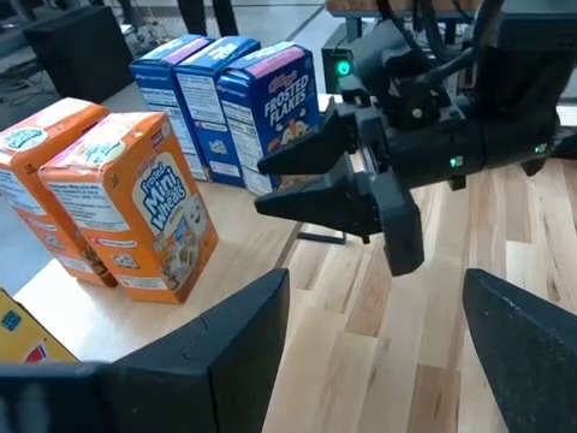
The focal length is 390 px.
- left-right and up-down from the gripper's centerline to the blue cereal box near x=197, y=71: 13.0 cm to the left; 6.1 cm up
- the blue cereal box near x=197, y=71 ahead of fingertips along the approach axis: 23.6 cm
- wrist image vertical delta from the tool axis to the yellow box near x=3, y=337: 4.1 cm down
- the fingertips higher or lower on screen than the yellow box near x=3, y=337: higher
